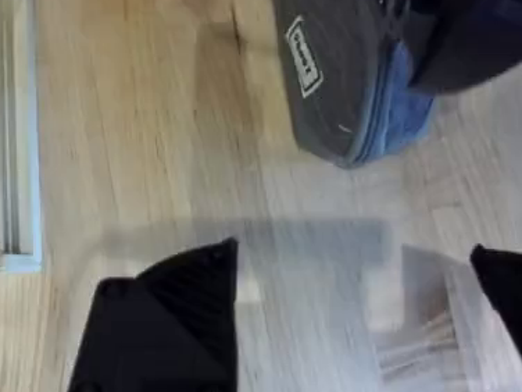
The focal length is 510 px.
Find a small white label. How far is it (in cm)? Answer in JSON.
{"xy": [310, 75], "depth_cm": 26.5}
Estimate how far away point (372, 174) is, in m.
0.301
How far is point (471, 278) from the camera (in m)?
0.292
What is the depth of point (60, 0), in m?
0.325
